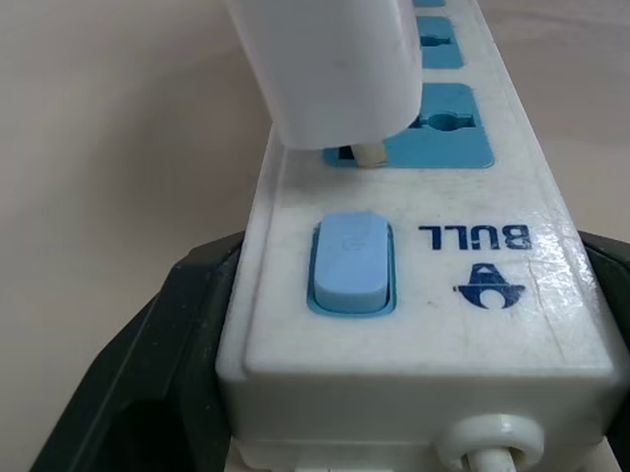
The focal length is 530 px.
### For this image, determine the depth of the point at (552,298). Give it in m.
About 0.076 metres from the camera.

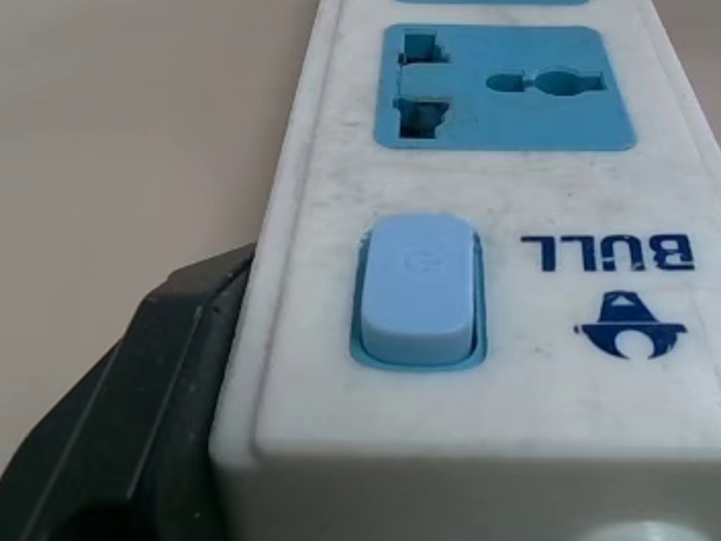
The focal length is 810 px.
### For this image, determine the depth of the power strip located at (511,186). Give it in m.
About 0.092 metres from the camera.

